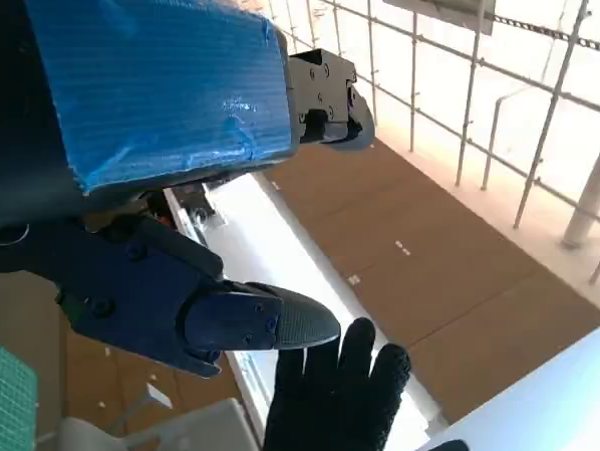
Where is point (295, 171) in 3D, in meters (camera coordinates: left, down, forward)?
(0.033, -0.395, 2.879)

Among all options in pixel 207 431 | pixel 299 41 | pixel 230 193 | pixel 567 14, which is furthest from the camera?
pixel 299 41

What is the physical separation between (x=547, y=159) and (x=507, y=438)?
2.247 metres

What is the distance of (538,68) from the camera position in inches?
93.95

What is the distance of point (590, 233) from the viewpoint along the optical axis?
2.341 meters

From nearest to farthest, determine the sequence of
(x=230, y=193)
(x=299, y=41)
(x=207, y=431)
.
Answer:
(x=207, y=431), (x=230, y=193), (x=299, y=41)

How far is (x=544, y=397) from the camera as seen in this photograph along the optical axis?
866 millimetres

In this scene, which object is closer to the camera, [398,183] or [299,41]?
[398,183]

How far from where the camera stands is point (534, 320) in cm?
176.6

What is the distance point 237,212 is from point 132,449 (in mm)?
1926

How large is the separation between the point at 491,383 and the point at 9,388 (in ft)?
5.545

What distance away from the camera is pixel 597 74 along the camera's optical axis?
2.106 m

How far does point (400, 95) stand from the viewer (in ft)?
11.498

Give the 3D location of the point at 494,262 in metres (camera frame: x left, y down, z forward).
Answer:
(-0.993, 0.190, 2.011)

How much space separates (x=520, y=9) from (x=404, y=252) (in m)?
1.615

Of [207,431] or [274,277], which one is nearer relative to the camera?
[207,431]

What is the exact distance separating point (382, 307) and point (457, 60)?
2.023 meters

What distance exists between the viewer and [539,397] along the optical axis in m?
0.868

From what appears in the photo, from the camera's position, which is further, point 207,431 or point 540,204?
point 540,204

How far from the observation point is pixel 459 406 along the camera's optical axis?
159.3cm

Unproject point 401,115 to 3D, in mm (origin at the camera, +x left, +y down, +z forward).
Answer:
(-925, -1003, 3579)

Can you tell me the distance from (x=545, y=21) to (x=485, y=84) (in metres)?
0.567

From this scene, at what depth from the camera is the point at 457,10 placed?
265.6 centimetres
